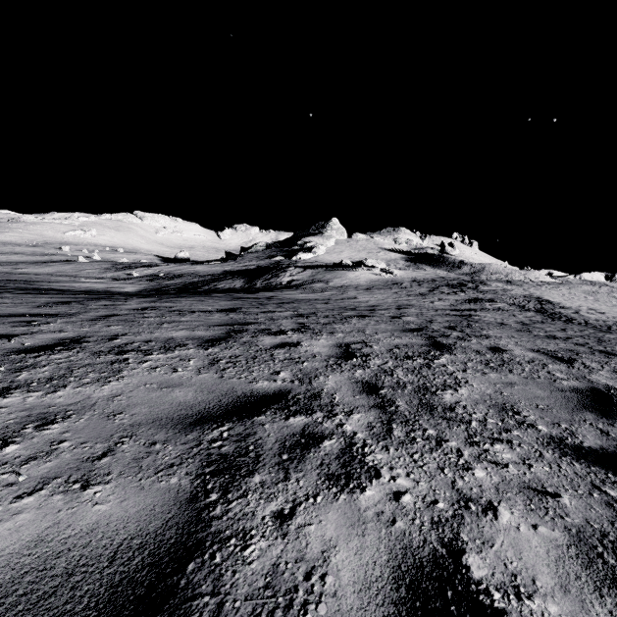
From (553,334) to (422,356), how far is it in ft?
22.6

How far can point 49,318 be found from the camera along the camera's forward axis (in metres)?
5.89

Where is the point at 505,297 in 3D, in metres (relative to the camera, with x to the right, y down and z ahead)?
(13.79, -0.74, 21.93)

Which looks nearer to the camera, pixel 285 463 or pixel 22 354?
pixel 285 463

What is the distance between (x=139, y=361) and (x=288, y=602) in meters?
3.29

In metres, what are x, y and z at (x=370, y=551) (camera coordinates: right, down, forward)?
(0.29, 1.14, 1.46)

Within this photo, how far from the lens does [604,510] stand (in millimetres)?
1856

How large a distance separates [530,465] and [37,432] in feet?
11.5

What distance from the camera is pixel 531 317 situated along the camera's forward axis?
14.0 m

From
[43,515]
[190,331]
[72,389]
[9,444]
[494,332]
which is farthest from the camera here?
[494,332]

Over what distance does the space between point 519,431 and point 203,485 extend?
267 centimetres

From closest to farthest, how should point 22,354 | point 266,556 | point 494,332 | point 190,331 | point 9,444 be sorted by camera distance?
point 266,556 < point 9,444 < point 22,354 < point 190,331 < point 494,332

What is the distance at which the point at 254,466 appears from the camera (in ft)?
6.59

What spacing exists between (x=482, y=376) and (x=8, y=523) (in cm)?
476

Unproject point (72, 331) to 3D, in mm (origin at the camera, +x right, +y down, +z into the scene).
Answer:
(-3783, 365, 5029)

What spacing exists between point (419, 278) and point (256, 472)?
33.9 m

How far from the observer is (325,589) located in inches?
50.1

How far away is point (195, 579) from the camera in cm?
127

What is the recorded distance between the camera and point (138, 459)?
6.50 feet

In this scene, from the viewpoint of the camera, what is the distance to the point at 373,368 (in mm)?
4309

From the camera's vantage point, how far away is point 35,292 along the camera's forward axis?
10.8 m

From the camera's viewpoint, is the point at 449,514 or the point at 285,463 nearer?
the point at 449,514

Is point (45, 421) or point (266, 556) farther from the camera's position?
point (45, 421)
